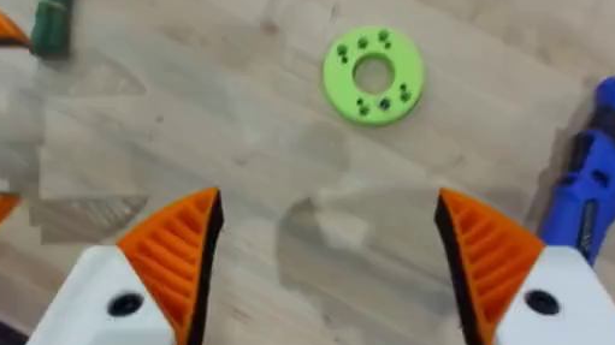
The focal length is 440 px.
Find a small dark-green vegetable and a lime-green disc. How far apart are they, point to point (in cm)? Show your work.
Small dark-green vegetable: at (53, 19), depth ≈ 39.8 cm
Lime-green disc: at (372, 75), depth ≈ 40.2 cm
Difference across the image ≈ 29.3 cm
Depth difference = 40.2 - 39.8 = 0.4 cm
Total distance = sqrt(difference across the image^2 + depth difference^2) = sqrt(29.3^2 + 0.4^2) = 29.3 cm
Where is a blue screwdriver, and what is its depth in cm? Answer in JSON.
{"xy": [601, 167], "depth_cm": 36.5}
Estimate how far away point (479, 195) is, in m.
0.40
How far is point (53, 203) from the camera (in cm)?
41.5
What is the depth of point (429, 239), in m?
0.40
